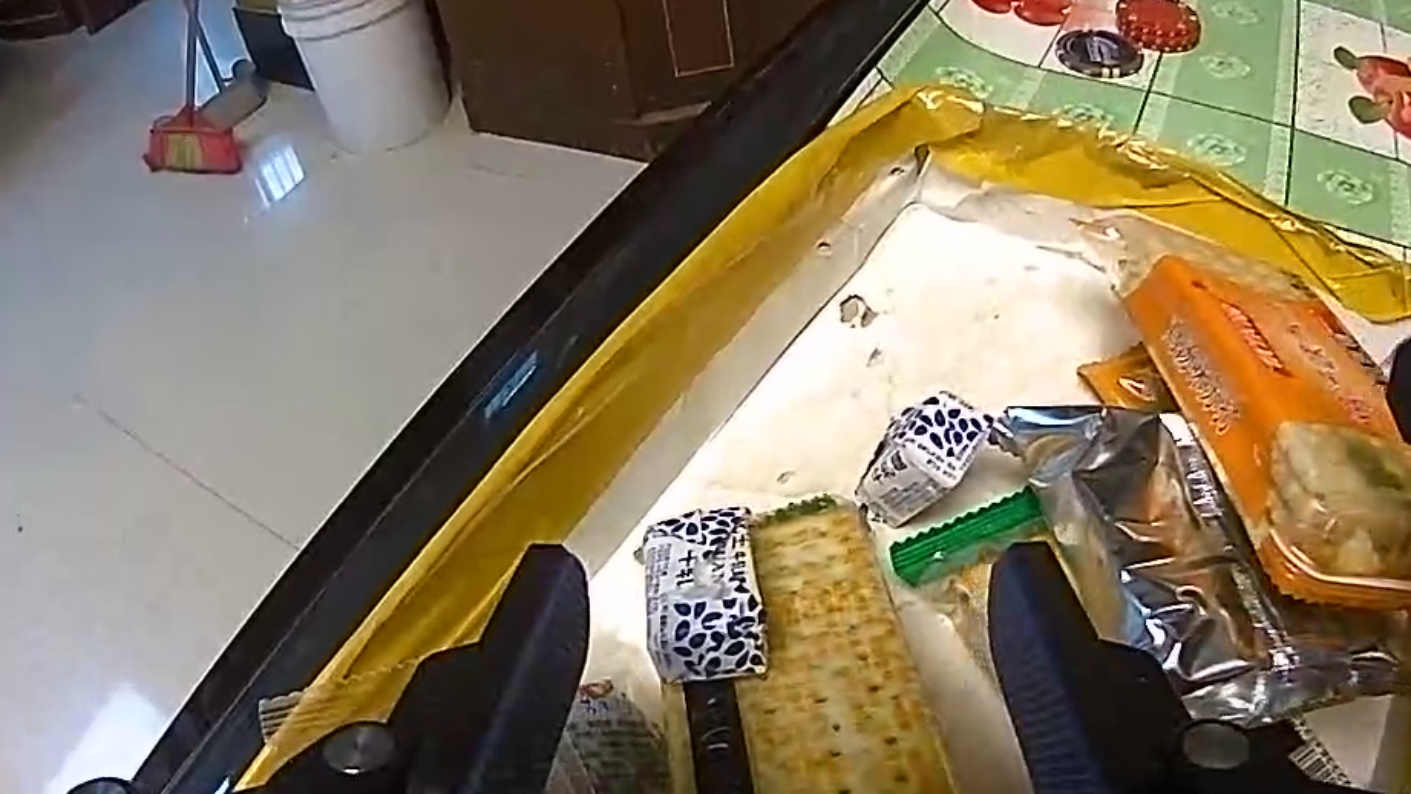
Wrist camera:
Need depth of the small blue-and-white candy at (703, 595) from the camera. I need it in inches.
Depth: 6.3 in.
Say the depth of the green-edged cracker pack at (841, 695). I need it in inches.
It's 6.0 in away.
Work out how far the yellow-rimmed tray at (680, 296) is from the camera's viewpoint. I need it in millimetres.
The camera is 209 mm from the yellow-rimmed tray at (680, 296).
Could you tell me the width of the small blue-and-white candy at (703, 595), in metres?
Something like 0.021 m.
